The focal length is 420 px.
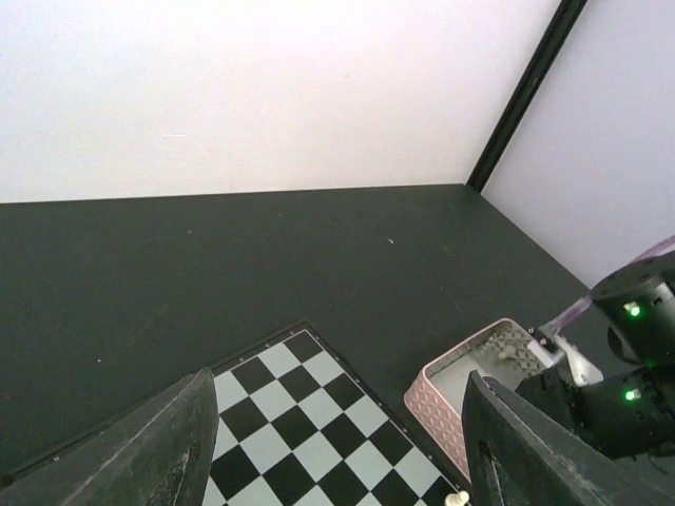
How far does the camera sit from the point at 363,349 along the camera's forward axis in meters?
0.469

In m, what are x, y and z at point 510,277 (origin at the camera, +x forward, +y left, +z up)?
(0.660, -0.275, -0.035)

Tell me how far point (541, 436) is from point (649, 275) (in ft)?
0.910

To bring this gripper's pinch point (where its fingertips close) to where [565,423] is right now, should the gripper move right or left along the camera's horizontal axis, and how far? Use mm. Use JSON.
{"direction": "right", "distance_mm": 171}

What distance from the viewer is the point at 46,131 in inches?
19.34

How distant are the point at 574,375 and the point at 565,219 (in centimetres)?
51.8

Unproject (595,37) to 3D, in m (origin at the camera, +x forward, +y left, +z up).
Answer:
(0.700, -0.438, 0.375)

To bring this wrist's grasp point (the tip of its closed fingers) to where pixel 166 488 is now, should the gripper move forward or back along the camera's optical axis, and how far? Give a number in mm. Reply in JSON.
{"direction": "back", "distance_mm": 19}

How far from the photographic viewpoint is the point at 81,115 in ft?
1.631

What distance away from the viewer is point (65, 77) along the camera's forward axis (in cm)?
46.5

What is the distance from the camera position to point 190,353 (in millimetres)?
407

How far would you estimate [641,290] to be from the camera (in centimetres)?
27.2

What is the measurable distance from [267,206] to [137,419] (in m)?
0.587

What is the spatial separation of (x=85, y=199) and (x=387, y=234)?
0.441 metres

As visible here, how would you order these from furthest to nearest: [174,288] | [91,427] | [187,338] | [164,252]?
1. [164,252]
2. [174,288]
3. [187,338]
4. [91,427]

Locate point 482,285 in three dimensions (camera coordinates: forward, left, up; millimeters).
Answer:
(625, -216, -44)

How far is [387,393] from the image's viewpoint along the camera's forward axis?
43.1 cm

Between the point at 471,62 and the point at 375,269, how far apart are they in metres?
0.423

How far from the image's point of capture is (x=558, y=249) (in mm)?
805

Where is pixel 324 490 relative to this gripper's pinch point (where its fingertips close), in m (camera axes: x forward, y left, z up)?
(0.231, 0.013, -0.154)

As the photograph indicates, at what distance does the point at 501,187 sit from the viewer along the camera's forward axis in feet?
2.962

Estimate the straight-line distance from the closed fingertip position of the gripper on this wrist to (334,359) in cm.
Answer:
34.3

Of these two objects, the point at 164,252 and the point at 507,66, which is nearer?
the point at 164,252

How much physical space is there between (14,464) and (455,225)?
2.188 feet

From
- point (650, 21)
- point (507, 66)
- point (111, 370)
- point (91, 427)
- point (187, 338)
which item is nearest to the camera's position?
point (91, 427)

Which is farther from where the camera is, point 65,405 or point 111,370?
point 111,370

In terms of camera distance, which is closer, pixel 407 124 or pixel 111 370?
pixel 111 370
